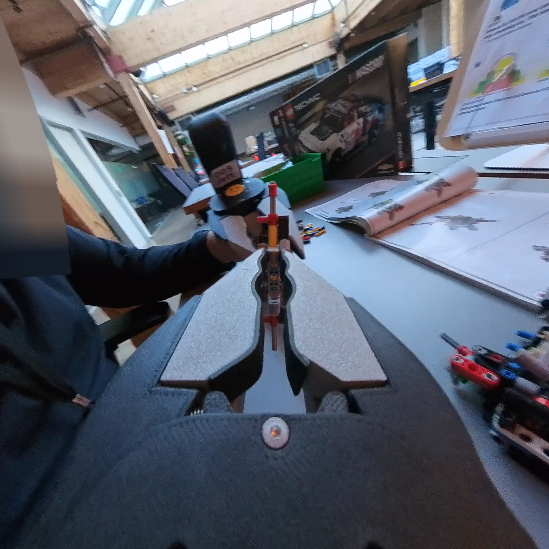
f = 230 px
how far is point <44, 367> from point <127, 64> in real life
Answer in m. No need to be exact. 5.79 metres.
How far from the camera would you say point <127, 64> is (m)? No need to be exact. 4.00 metres.
Point <537, 460> — depth (m)? No need to be exact. 0.11 metres.
Tell me the depth offset from point <44, 367> to point <188, 11>. Answer in m. No need to be exact. 3.69 metres.
Tell me how far into the scene point <380, 348> sits, measured from the camera. Answer in m. No need to be exact. 0.07 metres.
What's the depth to point <67, 32> (m)? No need to be exact. 3.41 metres.
